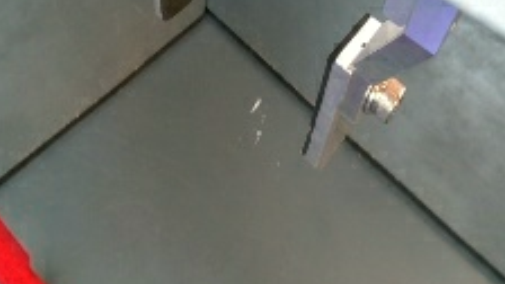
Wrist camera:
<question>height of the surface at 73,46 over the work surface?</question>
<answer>Its height is 4.4 cm.</answer>
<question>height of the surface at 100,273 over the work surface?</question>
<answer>It's 0.0 cm up.</answer>
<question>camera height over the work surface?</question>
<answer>The camera is at 28.6 cm.</answer>
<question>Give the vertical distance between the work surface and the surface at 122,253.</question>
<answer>It's 0.0 cm up.</answer>
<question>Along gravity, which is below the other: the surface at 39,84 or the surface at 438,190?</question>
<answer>The surface at 438,190 is lower.</answer>
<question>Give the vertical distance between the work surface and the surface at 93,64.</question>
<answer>It's 2.8 cm up.</answer>
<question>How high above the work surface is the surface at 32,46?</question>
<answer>Its height is 5.7 cm.</answer>
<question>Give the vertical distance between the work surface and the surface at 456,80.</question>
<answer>Its height is 7.2 cm.</answer>
